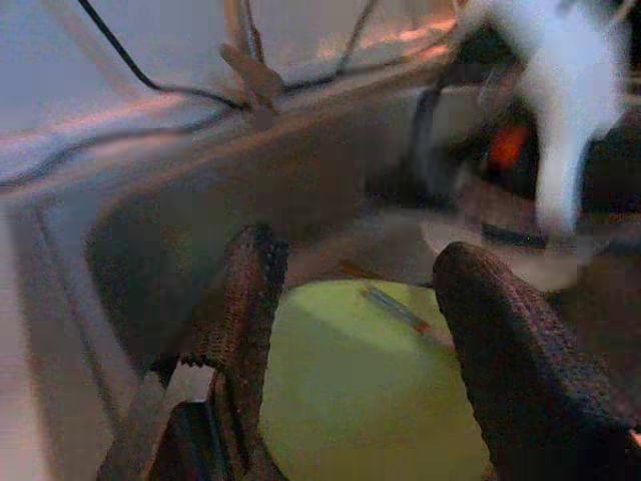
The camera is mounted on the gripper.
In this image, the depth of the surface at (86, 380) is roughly 6.4 in.
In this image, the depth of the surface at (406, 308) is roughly 14.2 in.
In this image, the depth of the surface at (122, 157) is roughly 14.6 in.
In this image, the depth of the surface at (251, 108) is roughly 17.1 in.
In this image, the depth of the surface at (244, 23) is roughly 15.1 in.
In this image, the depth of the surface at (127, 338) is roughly 7.5 in.
